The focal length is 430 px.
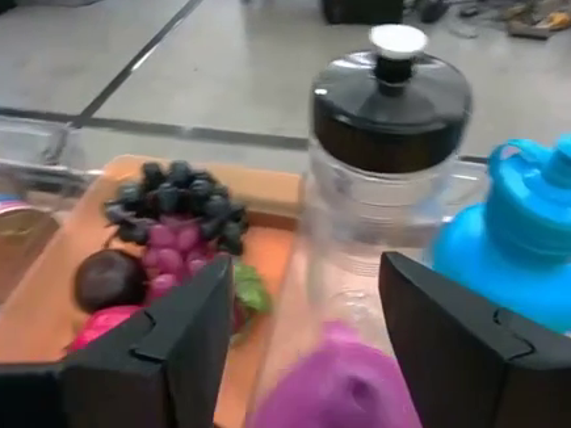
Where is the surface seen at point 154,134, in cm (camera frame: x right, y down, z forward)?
(-59.8, -36.2, 191.7)

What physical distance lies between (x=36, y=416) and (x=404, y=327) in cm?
7.4

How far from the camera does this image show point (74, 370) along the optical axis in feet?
0.120

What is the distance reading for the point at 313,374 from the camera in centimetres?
17.3

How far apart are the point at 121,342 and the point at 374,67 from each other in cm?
15.0

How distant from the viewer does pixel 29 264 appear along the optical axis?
0.345m

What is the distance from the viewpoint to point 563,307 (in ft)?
0.620

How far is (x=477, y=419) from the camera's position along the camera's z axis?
68mm

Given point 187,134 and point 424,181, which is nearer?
point 424,181

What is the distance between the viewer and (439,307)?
3.04 inches

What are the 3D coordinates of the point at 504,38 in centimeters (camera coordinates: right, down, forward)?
(120.3, -96.3, 233.4)

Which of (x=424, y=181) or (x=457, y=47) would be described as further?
(x=457, y=47)

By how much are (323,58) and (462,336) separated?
94.77 inches

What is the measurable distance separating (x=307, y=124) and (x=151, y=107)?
2.572ft

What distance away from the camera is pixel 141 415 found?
1.99 inches

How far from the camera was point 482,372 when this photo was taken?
2.58 inches

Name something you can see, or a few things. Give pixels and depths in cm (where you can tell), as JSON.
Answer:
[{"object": "blue bottle", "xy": [527, 235], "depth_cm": 17.8}, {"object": "clear black-lidded bottle", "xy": [389, 117]}]

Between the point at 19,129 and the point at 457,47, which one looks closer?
the point at 19,129
